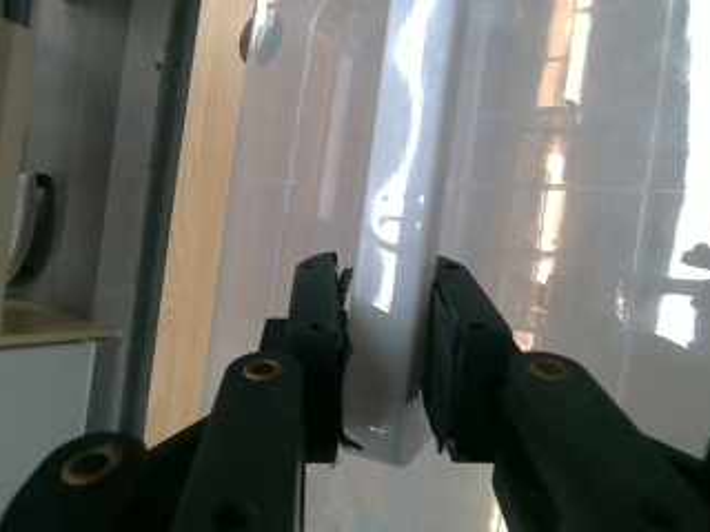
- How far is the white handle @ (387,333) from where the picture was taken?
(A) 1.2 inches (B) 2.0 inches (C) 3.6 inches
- (C) 3.6 inches
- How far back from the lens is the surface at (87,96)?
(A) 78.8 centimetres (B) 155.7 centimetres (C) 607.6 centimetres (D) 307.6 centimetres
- (B) 155.7 centimetres
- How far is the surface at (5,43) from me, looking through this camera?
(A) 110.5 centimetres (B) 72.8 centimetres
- (A) 110.5 centimetres
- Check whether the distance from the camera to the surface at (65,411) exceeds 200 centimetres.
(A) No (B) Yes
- (A) No
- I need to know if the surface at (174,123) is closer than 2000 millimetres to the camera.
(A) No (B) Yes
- (B) Yes
